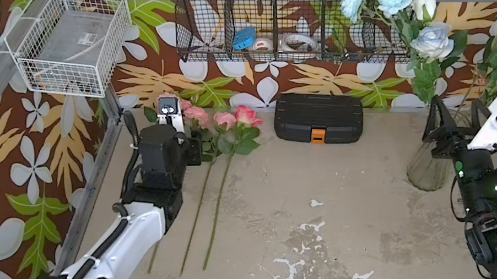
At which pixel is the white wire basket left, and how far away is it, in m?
(69, 42), 0.865 m
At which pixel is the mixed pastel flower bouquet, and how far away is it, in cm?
(431, 43), 78.7 cm
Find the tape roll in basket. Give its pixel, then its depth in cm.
(296, 40), 99.8 cm
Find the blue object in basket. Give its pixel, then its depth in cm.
(244, 38), 96.4 cm
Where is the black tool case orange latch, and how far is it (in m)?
(318, 119), 1.150 m
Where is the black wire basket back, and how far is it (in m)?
(238, 16), 0.991 m
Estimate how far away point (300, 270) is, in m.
0.92
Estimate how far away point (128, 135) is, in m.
1.19
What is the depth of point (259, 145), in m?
1.15
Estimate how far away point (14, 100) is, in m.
0.81
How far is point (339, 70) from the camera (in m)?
1.16
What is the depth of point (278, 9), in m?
0.98
